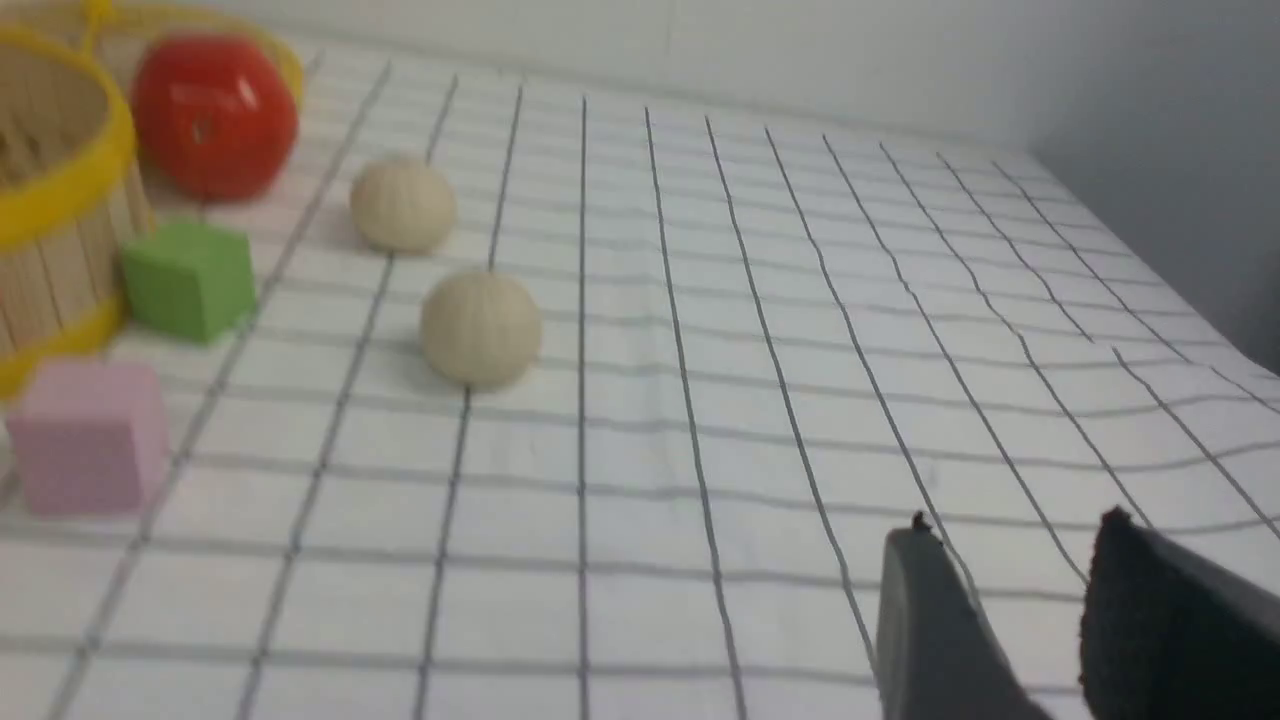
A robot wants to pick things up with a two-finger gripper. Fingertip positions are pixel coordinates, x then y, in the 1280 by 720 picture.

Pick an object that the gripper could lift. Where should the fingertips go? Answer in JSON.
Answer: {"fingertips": [[385, 321], [571, 381]]}

